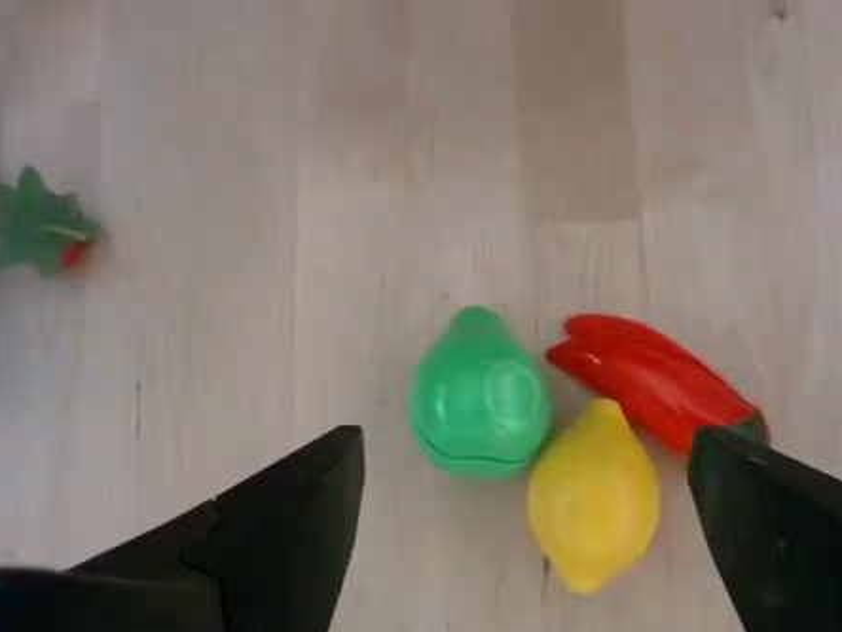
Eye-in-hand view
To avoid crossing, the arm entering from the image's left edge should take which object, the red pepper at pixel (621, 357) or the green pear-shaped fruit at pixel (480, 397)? the green pear-shaped fruit
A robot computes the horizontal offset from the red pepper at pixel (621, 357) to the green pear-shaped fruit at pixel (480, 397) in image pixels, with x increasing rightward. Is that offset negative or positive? negative
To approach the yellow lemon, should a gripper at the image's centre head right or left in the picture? right
